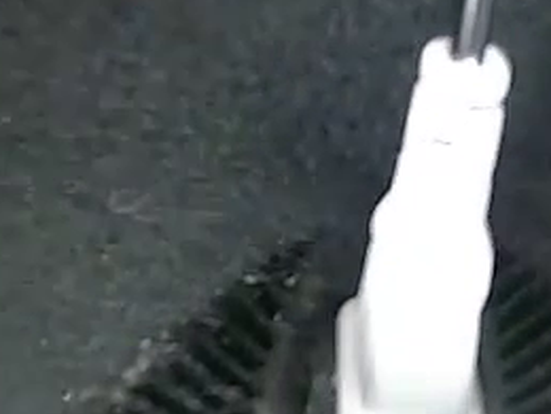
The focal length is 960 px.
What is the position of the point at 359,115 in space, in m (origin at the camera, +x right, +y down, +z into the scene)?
(0.010, -0.011, 0.112)

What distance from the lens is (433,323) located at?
10.2cm

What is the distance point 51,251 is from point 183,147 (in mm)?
25

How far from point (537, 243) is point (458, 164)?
2.7cm

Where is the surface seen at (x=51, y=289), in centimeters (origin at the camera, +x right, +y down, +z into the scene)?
(-2.9, 1.1, 13.6)

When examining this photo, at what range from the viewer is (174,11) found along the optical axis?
108 mm

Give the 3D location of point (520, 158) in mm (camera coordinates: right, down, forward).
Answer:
(29, -6, 111)

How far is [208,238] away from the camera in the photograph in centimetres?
12.6

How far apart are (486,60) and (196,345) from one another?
0.145 ft

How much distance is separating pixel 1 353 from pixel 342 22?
72mm

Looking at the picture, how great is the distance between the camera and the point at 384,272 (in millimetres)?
101

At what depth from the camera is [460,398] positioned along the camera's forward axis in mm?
104

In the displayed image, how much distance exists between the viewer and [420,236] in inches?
3.89

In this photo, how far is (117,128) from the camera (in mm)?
119

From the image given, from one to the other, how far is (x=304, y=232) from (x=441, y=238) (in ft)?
0.09

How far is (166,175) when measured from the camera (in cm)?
12.2

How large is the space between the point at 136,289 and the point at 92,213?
13mm

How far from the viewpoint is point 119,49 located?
112mm
